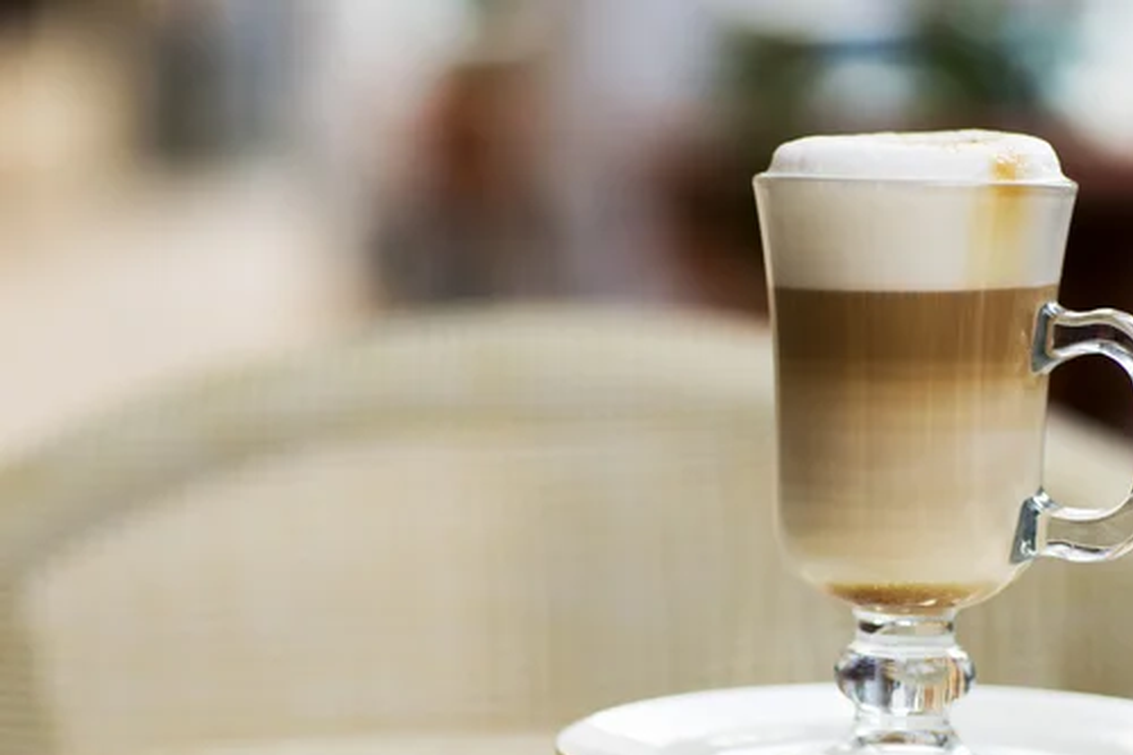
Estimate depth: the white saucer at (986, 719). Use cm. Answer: 94.3 cm from the camera.
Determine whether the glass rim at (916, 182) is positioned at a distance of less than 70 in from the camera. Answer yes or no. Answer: yes
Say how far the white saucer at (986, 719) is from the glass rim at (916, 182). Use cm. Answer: It's about 16.0 cm.
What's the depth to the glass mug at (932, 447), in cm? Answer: Its depth is about 87.5 cm.
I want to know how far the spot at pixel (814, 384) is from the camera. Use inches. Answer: Close to 34.8 in.
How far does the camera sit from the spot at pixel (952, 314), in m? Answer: The depth is 0.869 m.
